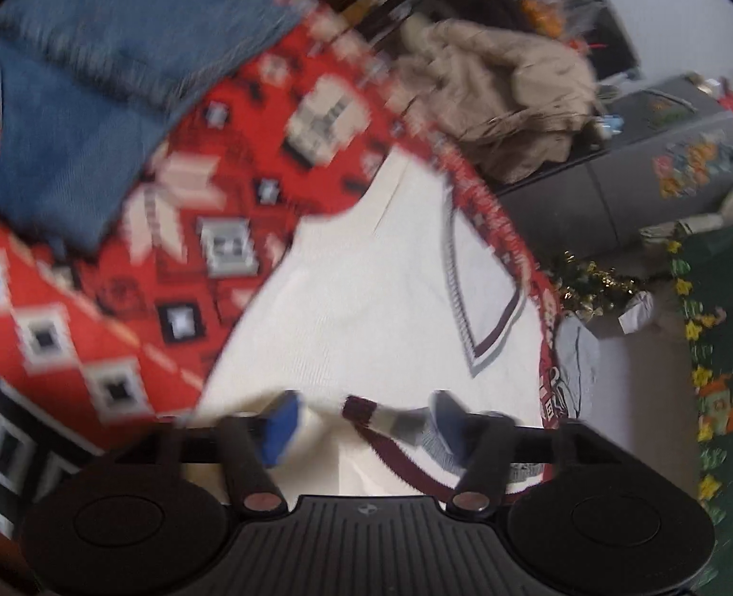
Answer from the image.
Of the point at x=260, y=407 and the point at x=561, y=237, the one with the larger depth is the point at x=561, y=237.
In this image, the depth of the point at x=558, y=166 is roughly 1302 millimetres.
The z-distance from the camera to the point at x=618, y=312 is 1230 millimetres.
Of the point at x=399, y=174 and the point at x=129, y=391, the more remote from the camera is the point at x=399, y=174.
